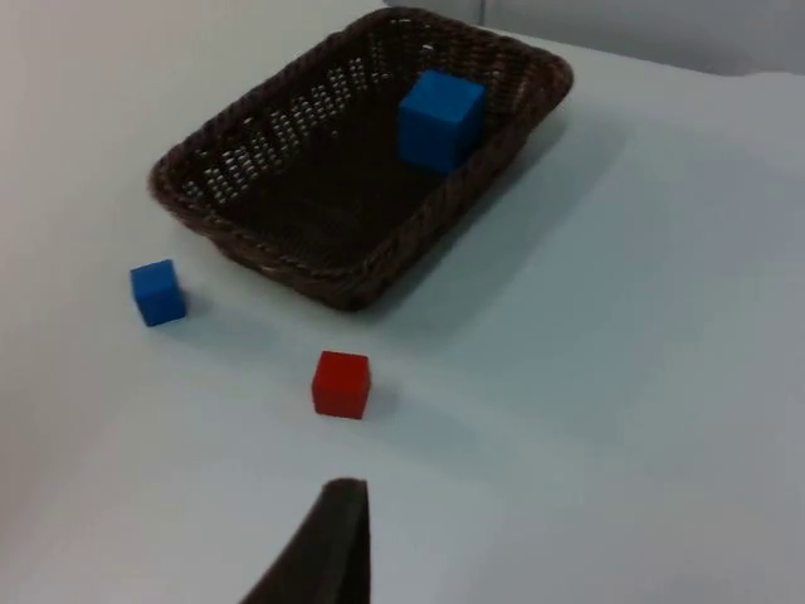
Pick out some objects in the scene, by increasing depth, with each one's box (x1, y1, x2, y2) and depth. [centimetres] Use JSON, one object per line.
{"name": "red cube", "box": [312, 351, 371, 419], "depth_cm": 45.1}
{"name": "blue cube", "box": [131, 259, 186, 327], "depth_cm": 50.8}
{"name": "blue cube", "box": [397, 70, 486, 174], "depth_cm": 55.9}
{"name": "brown wicker basket", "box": [150, 8, 572, 310], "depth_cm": 59.9}

